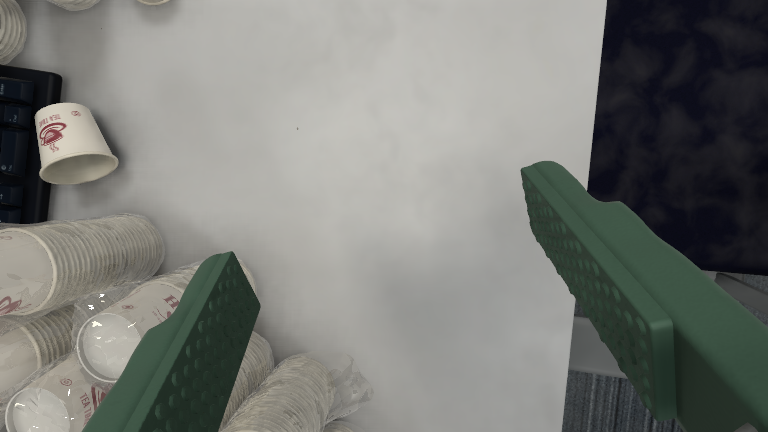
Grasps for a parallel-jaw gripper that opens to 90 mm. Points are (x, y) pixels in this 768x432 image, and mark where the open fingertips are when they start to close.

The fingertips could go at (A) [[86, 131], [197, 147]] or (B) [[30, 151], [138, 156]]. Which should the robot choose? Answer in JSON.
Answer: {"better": "B", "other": "finger_hits_object"}

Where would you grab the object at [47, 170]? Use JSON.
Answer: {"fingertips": [[30, 169], [115, 118]]}

